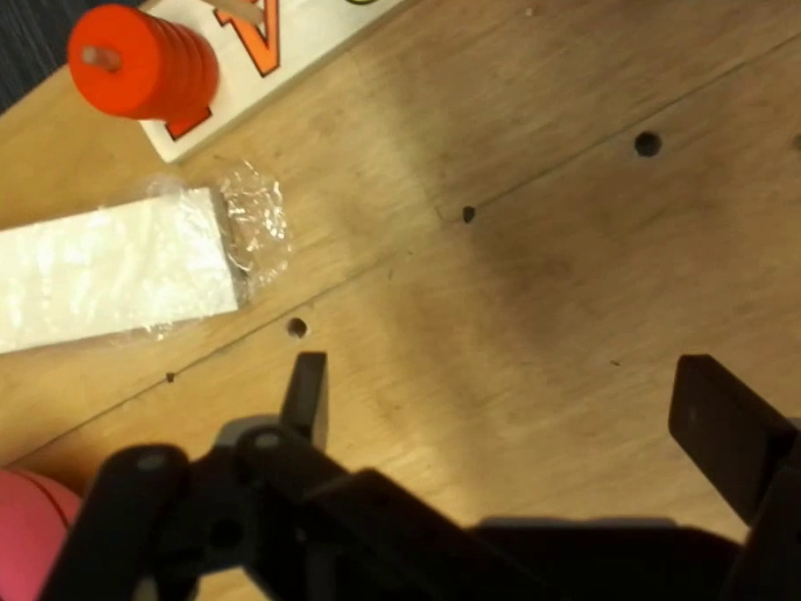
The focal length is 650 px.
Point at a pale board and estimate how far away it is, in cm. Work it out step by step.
Pixel: (120, 268)
Edge pixels: (5, 232), (29, 346)
Span in the image = sqrt((29 - 5)^2 + (346 - 232)^2) = 116 px
True span: about 5.1 cm
Distance = focal length * true span / span in the image = 650 * 5.1 / 116 = 28.6 cm
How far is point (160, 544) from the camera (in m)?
0.093
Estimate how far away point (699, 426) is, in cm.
14.9
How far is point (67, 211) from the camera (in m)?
0.298
